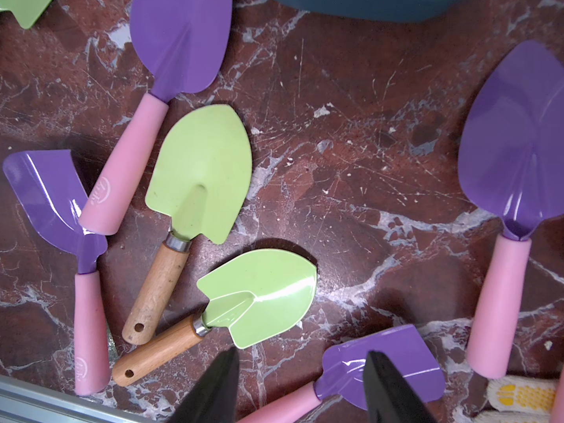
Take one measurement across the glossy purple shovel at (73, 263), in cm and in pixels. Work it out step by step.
True size ~ 19.3 cm
Edges: (37, 151), (109, 375)
Apparent size = sqrt((109 - 37)**2 + (375 - 151)**2) = 235 px
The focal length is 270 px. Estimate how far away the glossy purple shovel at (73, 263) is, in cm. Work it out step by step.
Distance from the camera = focal length * true size / apparent size = 270 * 19.3 / 235 = 22.2 cm
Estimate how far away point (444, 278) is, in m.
0.21
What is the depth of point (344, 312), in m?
0.22
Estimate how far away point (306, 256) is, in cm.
21.8
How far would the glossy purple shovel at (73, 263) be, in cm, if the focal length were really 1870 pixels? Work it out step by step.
Distance from the camera = focal length * true size / apparent size = 1870 * 19.3 / 235 = 153.6 cm
